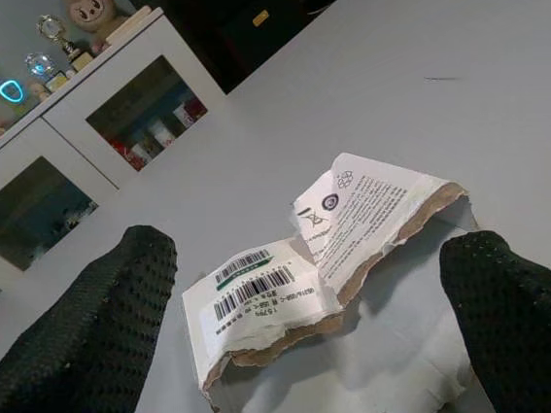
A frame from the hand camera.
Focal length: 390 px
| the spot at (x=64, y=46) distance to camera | 105.7 centimetres |
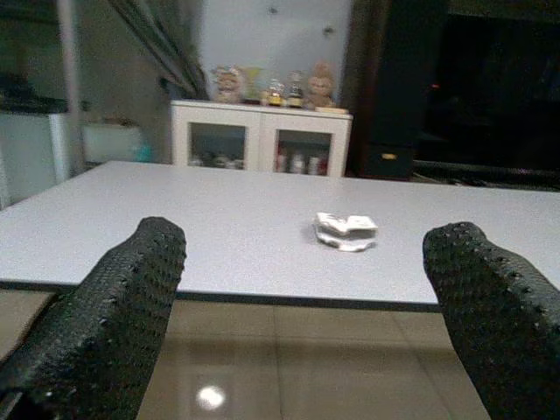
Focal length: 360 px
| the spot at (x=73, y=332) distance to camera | 5.7 centimetres |
